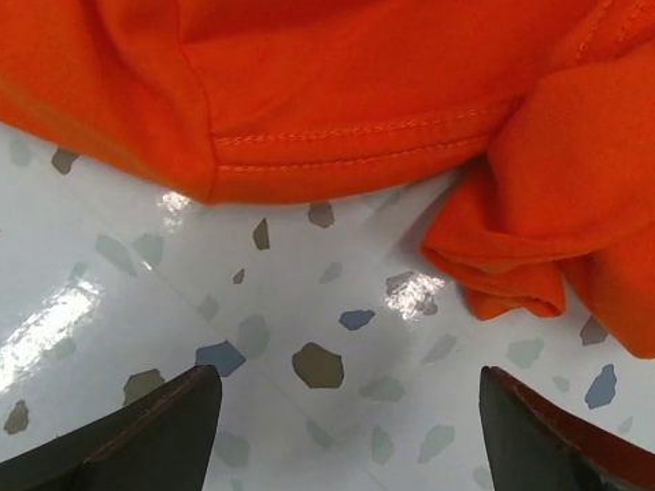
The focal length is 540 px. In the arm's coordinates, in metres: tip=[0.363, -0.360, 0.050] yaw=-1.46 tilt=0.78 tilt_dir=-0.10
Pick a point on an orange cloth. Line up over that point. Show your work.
Orange cloth: pixel (284, 78)
Spot straight below the gripper: (331, 352)
Error right in the picture ≈ -0.017 m
Error up in the picture ≈ 0.081 m
Picture right, in the arm's axes = (cos(yaw), sin(yaw)) = (cos(-1.46), sin(-1.46)) = (0.111, -0.994)
Picture up, in the arm's axes = (-sin(yaw), cos(yaw)) = (0.994, 0.111)
Move = error right · picture right + error up · picture up = -0.017 · (0.111, -0.994) + 0.081 · (0.994, 0.111) = (0.079, 0.026) m
Goal = tip + move = (0.363, -0.360) + (0.079, 0.026) = (0.442, -0.334) m
Distance to move = √(0.079² + 0.026²) = 0.083 m
Lined up before moving (within 0.02 m)? 0.083 ≥ 0.02, so no
